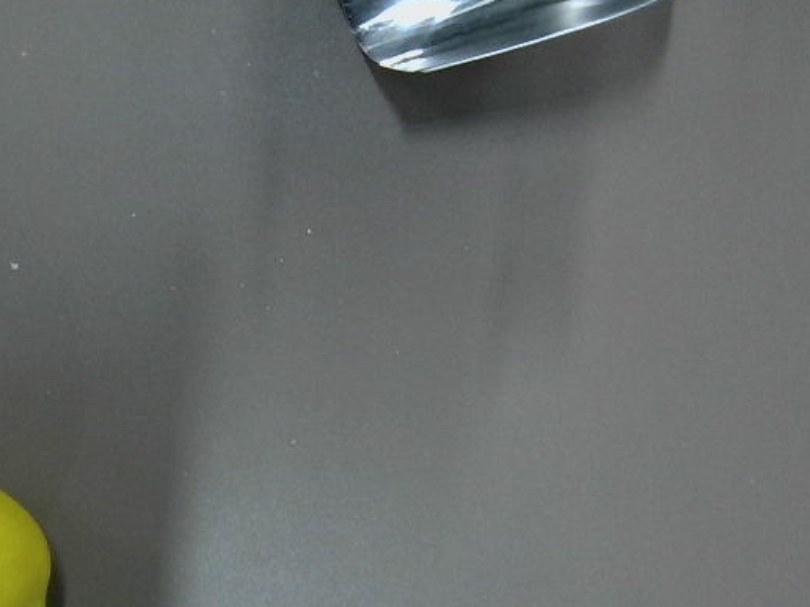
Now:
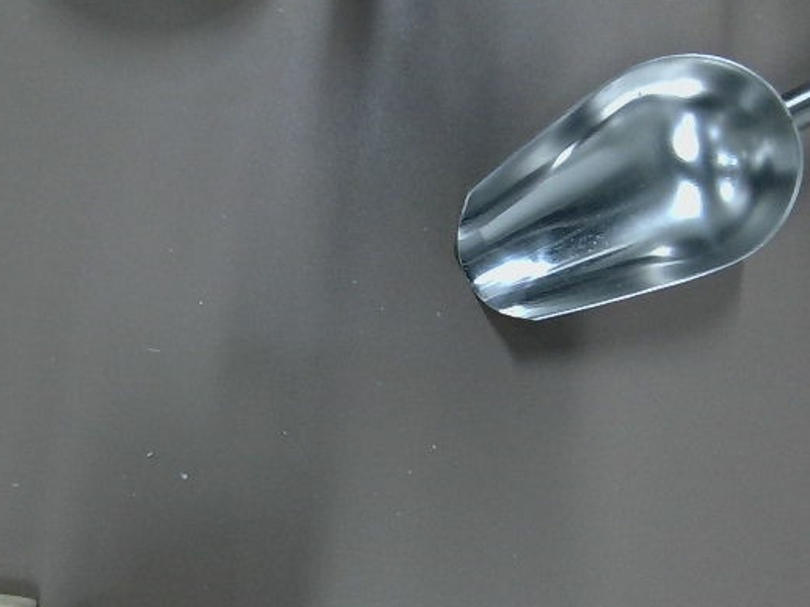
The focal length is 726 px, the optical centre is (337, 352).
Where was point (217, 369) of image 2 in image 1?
[48, 137]
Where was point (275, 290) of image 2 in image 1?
[116, 38]
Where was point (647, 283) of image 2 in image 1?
[559, 26]
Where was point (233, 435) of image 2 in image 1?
[71, 217]
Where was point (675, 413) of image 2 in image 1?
[584, 193]
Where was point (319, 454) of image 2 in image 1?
[175, 239]
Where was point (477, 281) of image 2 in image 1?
[363, 27]
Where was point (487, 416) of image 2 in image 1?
[372, 195]
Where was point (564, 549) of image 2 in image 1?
[453, 345]
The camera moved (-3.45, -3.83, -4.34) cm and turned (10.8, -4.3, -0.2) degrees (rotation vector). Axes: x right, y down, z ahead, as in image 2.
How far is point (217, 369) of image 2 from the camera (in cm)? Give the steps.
In image 1: (48, 137)
Lens distortion: small
With the camera's turn undone = (48, 137) rotated by (-10.8, 4.3, 0.2) degrees = (119, 282)
Parallax in x = 119 - 217 = -98 px
Pixels from centre = 119 - 337 = -218 px
Depth = (focal length * move right - pixels from centre * move ahead) / parallax = (726 * (-3.45) - (-218) * (-4.34)) / (-98) = (-2504.7 - 946.12) / (-98) = -3450.82 / (-98) = 35.2 cm
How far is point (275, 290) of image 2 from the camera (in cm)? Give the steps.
In image 1: (116, 38)
Lens distortion: small
With the camera's turn undone = (116, 38) rotated by (-10.8, 4.3, 0.2) degrees = (186, 194)
Parallax in y = 194 - 290 = -96 px
Pixels from centre = 194 - 352 = -158 px
Depth = (focal length * move down - pixels from centre * move ahead) / parallax = (726 * (-3.83) - (-158) * (-4.34)) / (-96) = (-2780.58 - 685.72) / (-96) = -3466.3 / (-96) = 36.1 cm
